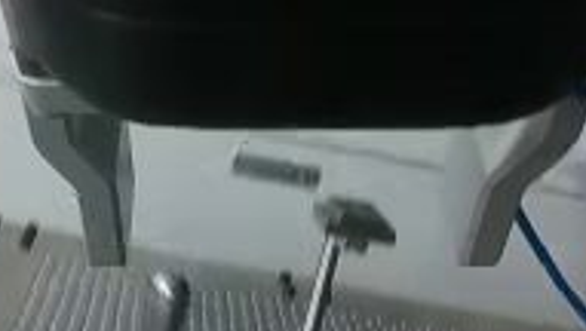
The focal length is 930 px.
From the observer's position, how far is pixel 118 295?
0.65 metres

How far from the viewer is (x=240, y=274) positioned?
29.80 inches

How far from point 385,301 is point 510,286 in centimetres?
57.0

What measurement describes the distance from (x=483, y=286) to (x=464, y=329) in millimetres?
554

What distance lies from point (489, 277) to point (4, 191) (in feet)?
2.17

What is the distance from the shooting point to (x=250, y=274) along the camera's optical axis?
76.3 centimetres

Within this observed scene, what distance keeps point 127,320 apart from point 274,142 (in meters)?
0.63

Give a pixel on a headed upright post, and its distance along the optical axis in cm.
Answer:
[314,308], 62.2 cm

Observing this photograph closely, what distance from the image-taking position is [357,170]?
1.24 meters

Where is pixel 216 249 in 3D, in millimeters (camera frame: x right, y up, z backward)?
(-103, -114, -1248)

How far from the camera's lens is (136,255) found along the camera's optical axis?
2.426ft

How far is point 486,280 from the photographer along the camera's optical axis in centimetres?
129.5

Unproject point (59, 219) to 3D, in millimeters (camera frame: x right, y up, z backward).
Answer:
(-309, -71, -1215)

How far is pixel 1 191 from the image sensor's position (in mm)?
1197

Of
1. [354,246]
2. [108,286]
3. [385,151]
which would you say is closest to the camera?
[354,246]

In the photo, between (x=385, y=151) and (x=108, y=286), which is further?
(x=385, y=151)

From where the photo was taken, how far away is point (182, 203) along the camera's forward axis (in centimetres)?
122.7
